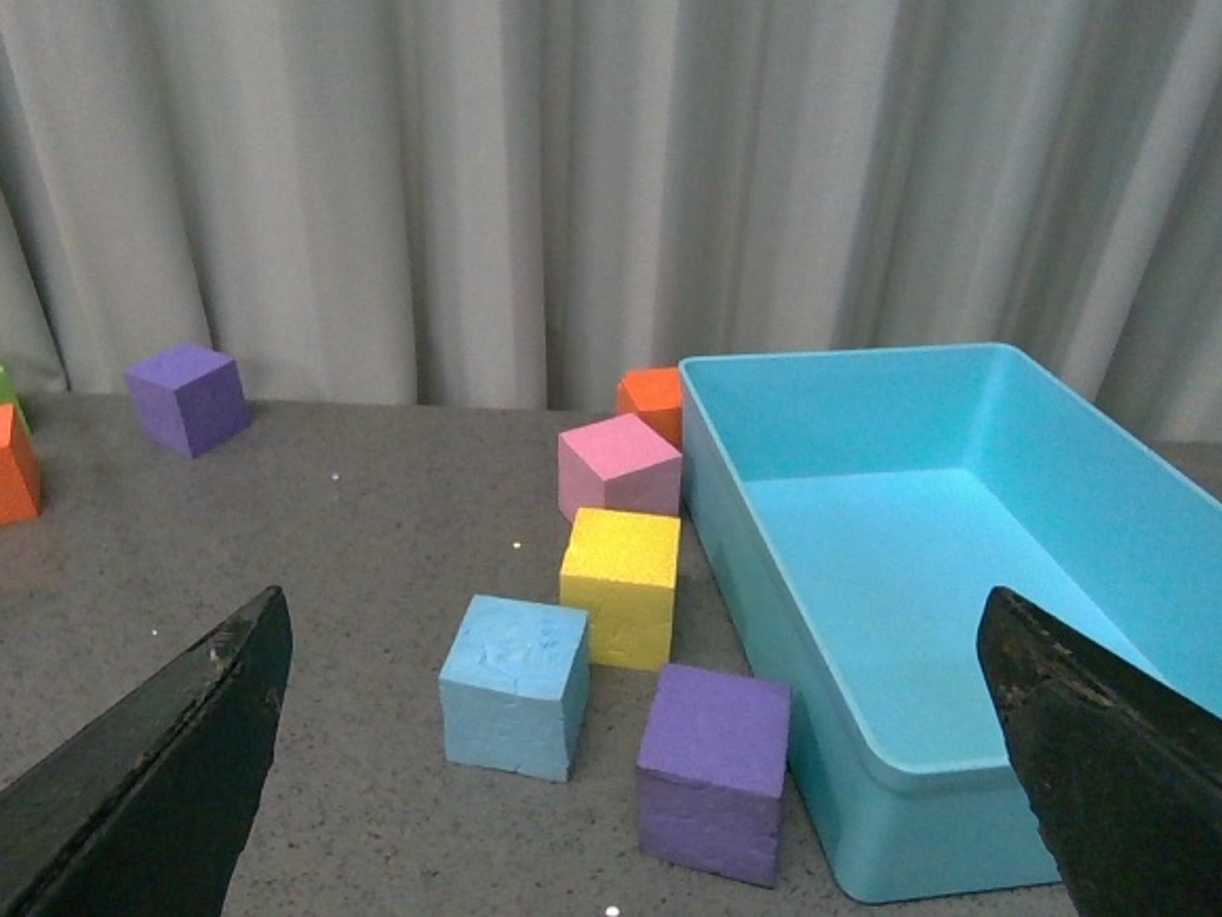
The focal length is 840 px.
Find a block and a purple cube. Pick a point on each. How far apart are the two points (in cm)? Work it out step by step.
Block: at (517, 665), depth ≈ 38.6 cm
Purple cube: at (713, 743), depth ≈ 34.3 cm
Difference in the image plane ≈ 8.4 cm
Depth difference = 38.6 - 34.3 = 4.3 cm
Straight-line distance = √(difference in the image plane² + depth difference²) = √(8.4² + 4.3²) = 9.4 cm
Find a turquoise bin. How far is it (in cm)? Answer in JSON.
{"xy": [869, 490], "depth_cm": 59.9}
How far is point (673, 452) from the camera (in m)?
0.531
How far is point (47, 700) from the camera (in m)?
0.439
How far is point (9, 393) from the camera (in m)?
0.644
